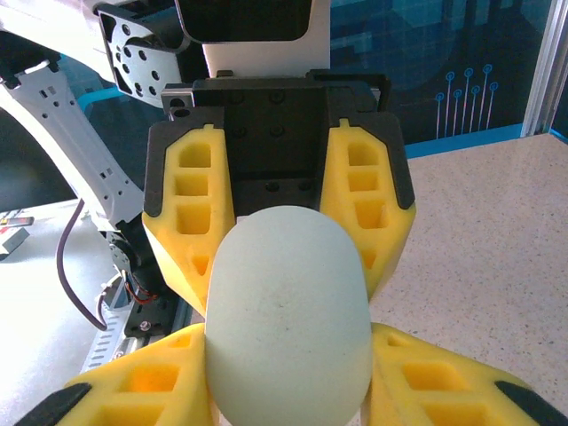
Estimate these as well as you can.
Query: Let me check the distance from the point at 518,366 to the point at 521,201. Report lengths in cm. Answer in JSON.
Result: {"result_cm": 30.4}
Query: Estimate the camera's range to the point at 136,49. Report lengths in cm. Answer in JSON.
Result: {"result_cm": 20.9}
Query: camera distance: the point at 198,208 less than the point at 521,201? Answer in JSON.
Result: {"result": true}
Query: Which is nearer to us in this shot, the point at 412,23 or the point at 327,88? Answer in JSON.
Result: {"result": "point at 327,88"}
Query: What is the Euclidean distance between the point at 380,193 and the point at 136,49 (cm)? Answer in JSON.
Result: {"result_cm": 18.2}
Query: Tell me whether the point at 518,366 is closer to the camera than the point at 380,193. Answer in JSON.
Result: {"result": false}
